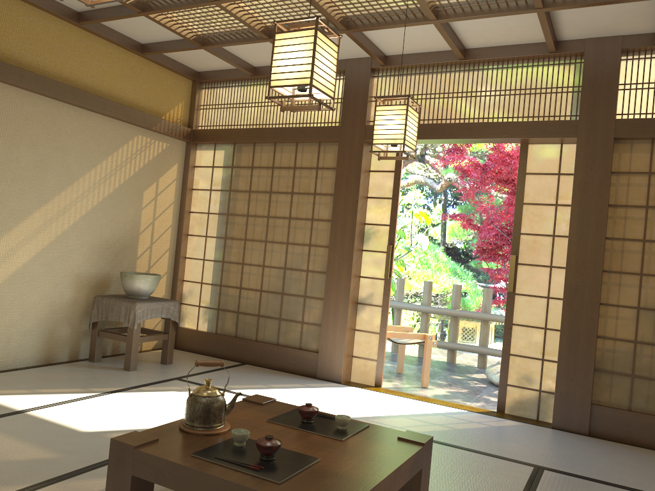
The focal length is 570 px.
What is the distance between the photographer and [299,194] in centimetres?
556

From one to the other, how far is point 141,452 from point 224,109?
178 inches

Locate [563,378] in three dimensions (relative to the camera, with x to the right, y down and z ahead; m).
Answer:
(1.79, 1.01, 4.29)

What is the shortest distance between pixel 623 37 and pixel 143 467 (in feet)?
14.1

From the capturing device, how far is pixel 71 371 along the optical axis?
15.2 ft

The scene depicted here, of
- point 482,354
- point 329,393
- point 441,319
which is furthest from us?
point 441,319

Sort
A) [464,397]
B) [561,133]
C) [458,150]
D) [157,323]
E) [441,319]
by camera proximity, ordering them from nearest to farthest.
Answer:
[561,133] → [464,397] → [157,323] → [458,150] → [441,319]

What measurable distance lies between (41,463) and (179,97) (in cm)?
418

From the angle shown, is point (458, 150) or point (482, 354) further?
point (458, 150)

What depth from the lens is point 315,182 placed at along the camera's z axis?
5.49 meters

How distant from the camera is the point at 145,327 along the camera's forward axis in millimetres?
5829

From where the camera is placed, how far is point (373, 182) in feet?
17.5

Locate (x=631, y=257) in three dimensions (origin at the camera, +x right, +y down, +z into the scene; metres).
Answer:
(2.26, 0.09, 4.21)

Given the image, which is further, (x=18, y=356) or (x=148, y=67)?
(x=148, y=67)

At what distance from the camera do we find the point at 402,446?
248 cm

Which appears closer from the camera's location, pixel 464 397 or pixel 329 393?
pixel 329 393

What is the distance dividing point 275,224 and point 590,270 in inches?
114

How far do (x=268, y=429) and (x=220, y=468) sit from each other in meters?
0.52

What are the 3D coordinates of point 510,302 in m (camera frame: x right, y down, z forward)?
(1.51, 0.47, 4.68)

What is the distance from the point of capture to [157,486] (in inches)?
104

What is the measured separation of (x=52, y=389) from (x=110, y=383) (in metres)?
0.43

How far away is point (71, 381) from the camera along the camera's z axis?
431cm

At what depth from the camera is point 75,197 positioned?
4.98 m
